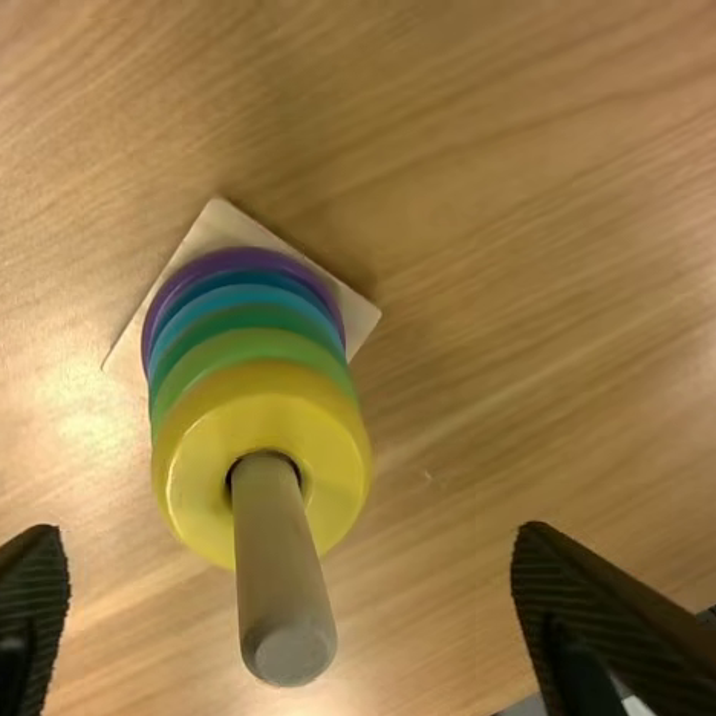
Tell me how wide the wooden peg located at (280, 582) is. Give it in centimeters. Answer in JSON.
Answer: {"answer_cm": 1.4}
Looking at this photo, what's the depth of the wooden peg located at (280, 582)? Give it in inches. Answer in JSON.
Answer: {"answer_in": 3.7}
